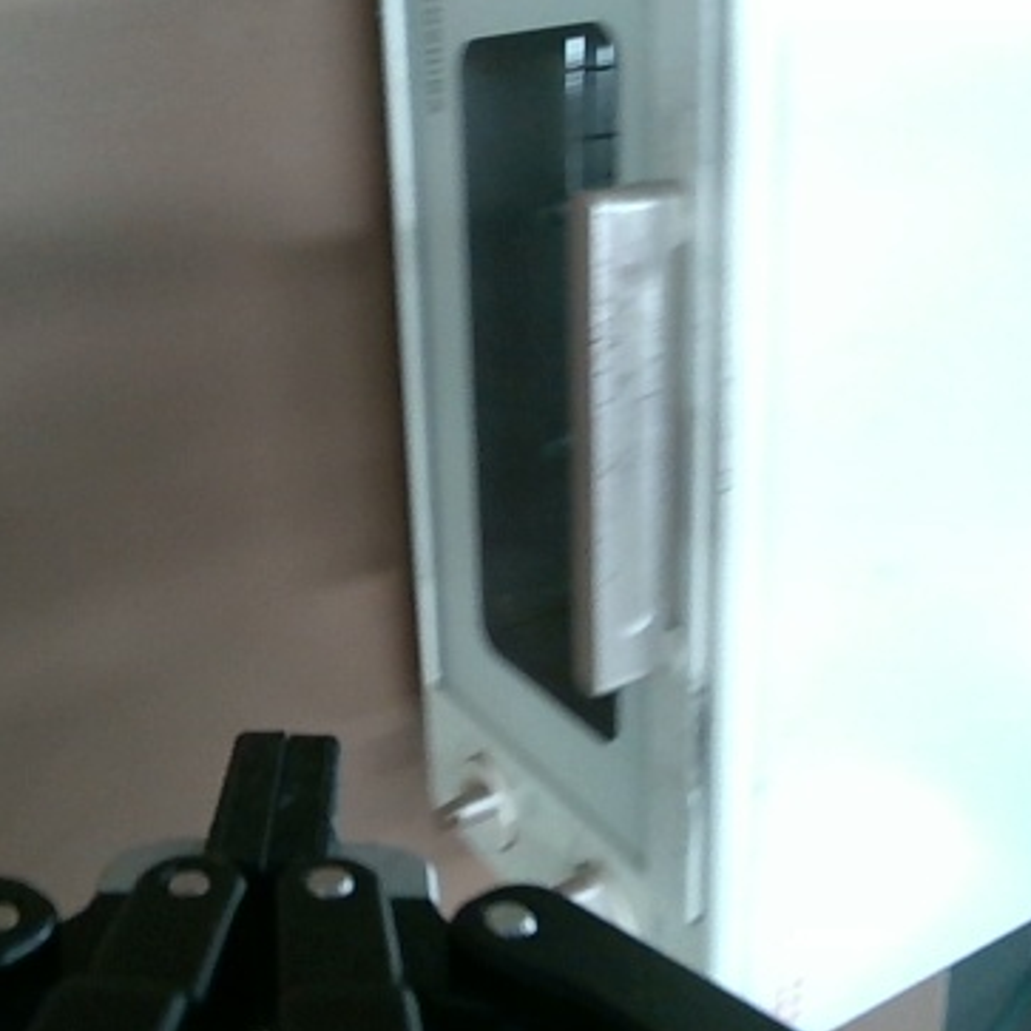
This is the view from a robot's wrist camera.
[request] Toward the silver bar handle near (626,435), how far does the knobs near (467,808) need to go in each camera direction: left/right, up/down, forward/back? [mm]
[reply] Right: 28 mm / up: 147 mm / back: 140 mm.
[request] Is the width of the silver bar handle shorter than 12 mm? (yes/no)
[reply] No.
